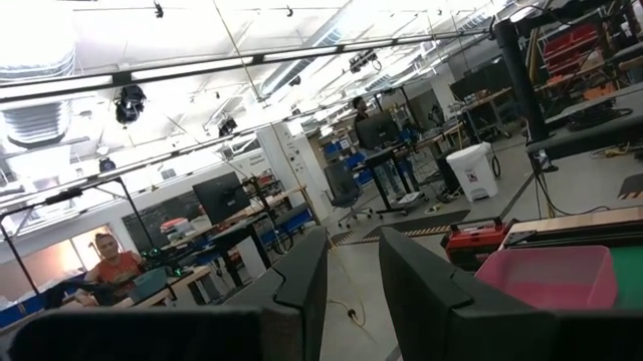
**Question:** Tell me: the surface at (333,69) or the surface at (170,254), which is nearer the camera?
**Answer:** surface at (170,254)

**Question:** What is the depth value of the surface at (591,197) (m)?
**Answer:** 2.69

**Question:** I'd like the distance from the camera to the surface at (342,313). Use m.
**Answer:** 2.70

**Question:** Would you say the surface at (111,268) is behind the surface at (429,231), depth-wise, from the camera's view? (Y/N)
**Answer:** N.

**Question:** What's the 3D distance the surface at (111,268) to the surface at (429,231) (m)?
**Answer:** 3.20

